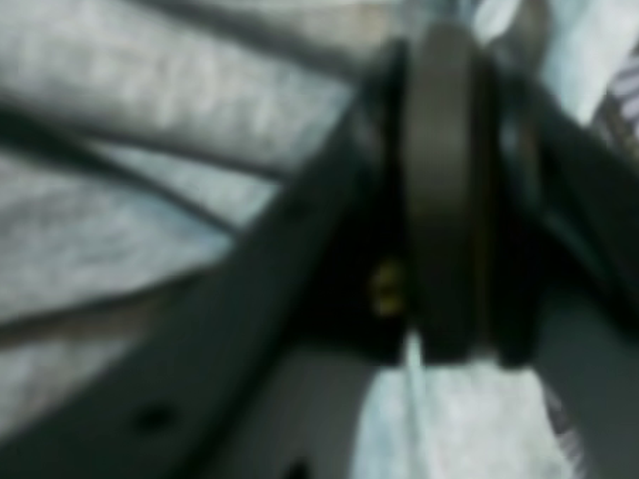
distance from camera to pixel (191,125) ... 12 centimeters
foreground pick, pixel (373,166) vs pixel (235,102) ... Pixel (373,166)
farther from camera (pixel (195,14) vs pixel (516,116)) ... Pixel (195,14)
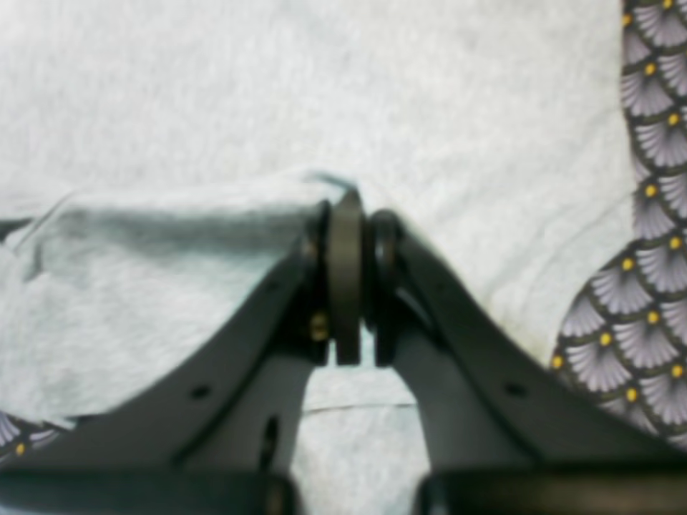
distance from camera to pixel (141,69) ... 19 centimeters
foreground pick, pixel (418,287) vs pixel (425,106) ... Pixel (418,287)
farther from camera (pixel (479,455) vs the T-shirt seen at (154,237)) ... The T-shirt seen at (154,237)
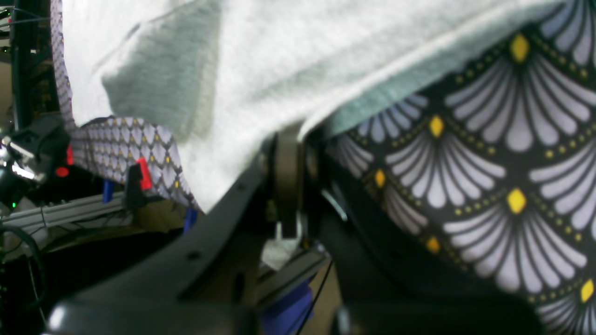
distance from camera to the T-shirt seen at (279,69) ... 12 centimeters
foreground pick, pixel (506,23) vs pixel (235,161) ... Pixel (506,23)
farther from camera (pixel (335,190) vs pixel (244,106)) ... Pixel (244,106)
